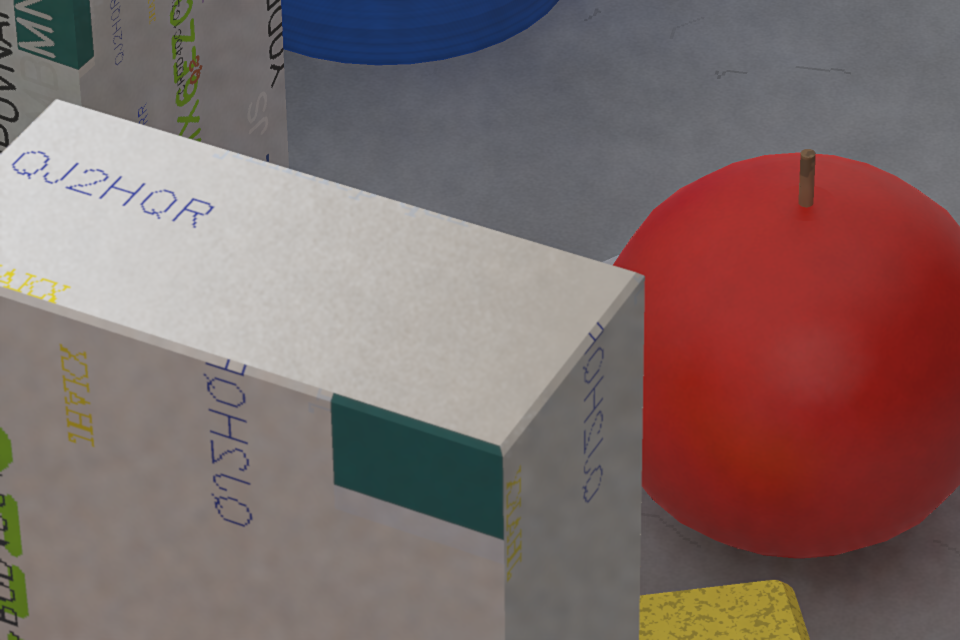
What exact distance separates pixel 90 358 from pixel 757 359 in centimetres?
20.7

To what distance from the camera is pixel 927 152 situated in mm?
833

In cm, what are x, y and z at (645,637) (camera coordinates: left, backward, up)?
(-2.6, -68.2, -5.0)

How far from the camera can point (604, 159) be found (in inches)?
32.78

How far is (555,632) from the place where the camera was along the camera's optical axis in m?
0.52

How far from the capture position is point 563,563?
518 millimetres

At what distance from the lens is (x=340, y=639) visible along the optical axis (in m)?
0.52

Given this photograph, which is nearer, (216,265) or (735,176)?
(216,265)

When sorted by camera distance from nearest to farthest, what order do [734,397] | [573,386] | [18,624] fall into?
1. [573,386]
2. [18,624]
3. [734,397]

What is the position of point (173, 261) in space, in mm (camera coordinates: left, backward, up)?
(37, -518, 7)

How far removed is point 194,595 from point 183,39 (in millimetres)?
242

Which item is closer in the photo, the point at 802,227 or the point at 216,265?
the point at 216,265

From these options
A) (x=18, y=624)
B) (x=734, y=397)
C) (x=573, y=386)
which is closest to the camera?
(x=573, y=386)

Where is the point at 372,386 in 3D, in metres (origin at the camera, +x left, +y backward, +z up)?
(0.012, -0.499, -0.008)

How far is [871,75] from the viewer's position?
33.61 inches

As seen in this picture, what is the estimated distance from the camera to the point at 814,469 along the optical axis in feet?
2.30

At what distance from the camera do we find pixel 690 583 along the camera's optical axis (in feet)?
2.41

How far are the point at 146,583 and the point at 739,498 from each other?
7.72 inches

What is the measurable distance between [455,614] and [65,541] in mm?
56

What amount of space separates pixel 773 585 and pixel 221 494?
7.61 inches

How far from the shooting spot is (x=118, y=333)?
1.667 ft

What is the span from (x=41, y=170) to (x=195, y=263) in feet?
0.09

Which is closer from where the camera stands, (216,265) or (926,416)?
(216,265)
